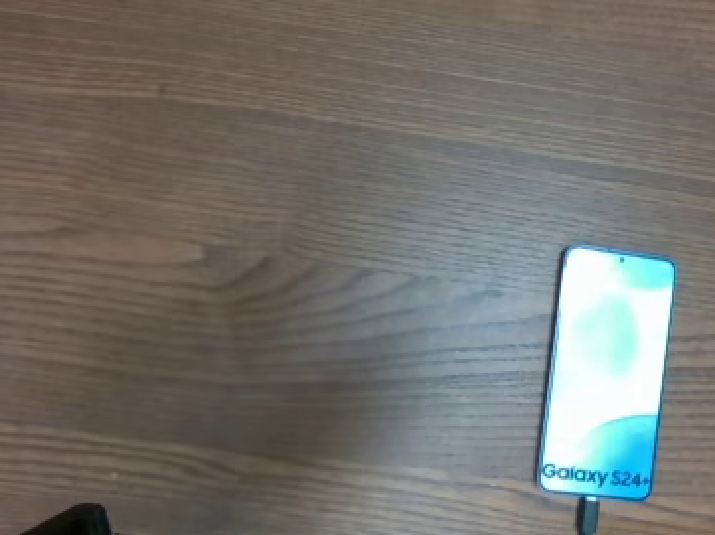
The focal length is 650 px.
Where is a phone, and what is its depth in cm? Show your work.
Pixel: (615, 297)
Opposite edges: (592, 496), (620, 251)
Apparent span = √((620 - 592)² + (496 - 251)²) = 247 px
Real span ≈ 15.8 cm
Distance from the camera = focal length · real span / apparent span = 650 · 15.8 / 247 = 41.6 cm
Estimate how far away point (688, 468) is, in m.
0.42
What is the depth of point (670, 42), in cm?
42.9
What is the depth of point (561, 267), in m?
0.41
